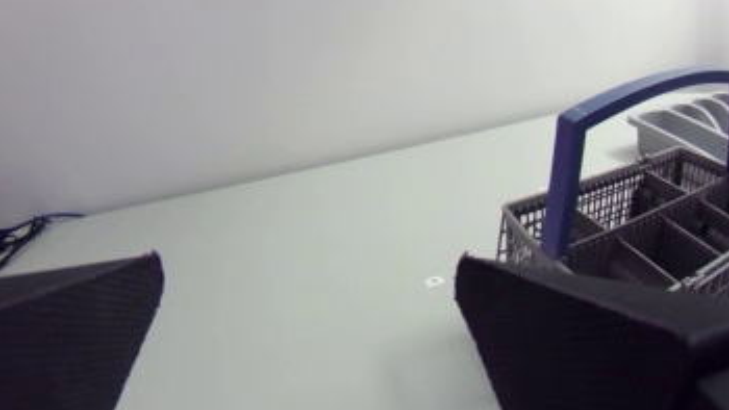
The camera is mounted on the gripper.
In terms of distance to the camera, between the basket seen at (652, 227) and point (559, 304) the larger belongs to the basket seen at (652, 227).
Between point (334, 119) and point (215, 300), the lens is nearest to point (215, 300).
Out of point (330, 388) and point (126, 217), closest to the camera is point (330, 388).
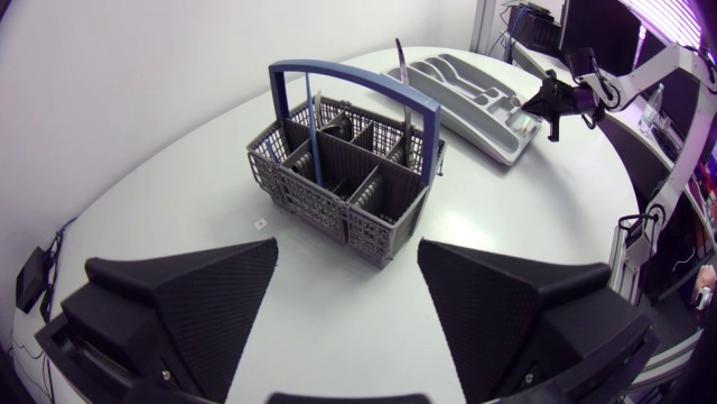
In terms of distance to the camera, between the basket seen at (337, 184) and point (433, 42) the larger belongs to point (433, 42).
Between point (279, 228) and point (333, 54), the lens is nearest to point (279, 228).
Out of point (450, 127) and point (220, 222), closest to the camera is point (220, 222).
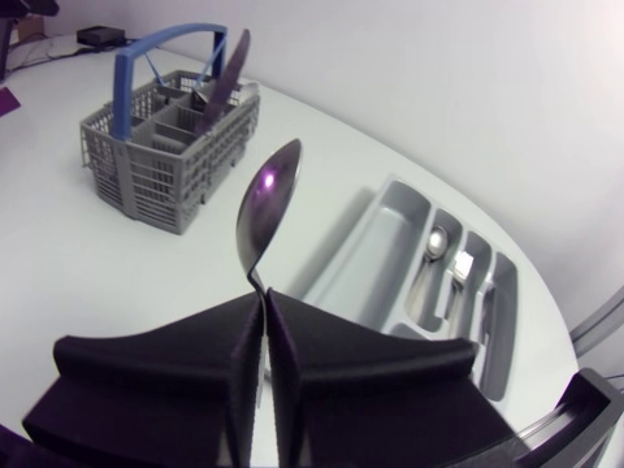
In terms of distance to the camera, between point (264, 34) and point (51, 297) the larger belongs to point (264, 34).
Between point (438, 272) and point (90, 55), the lens is nearest to point (438, 272).
Out of point (20, 229) and point (382, 48), closest to the camera is point (20, 229).
